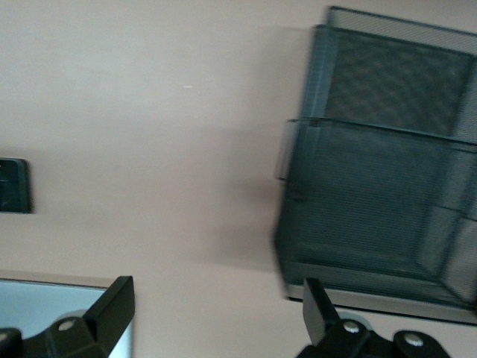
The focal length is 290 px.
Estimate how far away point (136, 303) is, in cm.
48.5
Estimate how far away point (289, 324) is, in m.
0.496
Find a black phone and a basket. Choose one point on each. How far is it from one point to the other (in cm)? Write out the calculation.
Black phone: at (13, 186), depth ≈ 43.9 cm
Basket: at (381, 194), depth ≈ 43.4 cm
Gap across the image ≈ 56.3 cm
Depth gap = 43.9 - 43.4 = 0.5 cm
Total distance = √(gap across the image² + depth gap²) = √(56.3² + 0.5²) = 56.3 cm
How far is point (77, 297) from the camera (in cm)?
47.5
